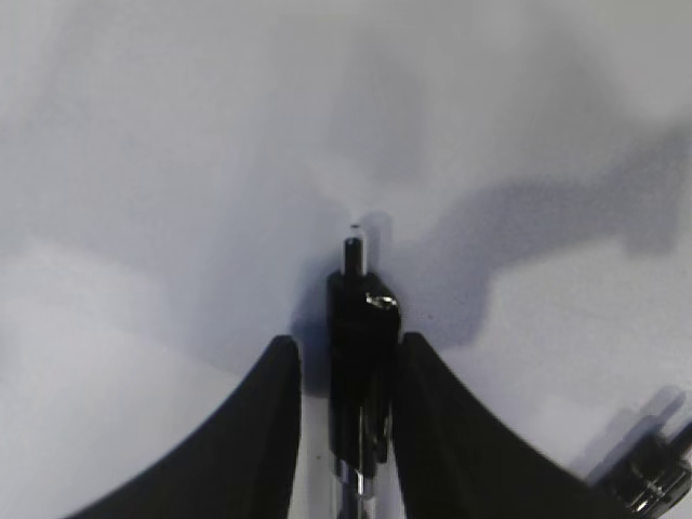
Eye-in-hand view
Out of pixel (142,216) and pixel (451,388), the one further from the camera is pixel (142,216).
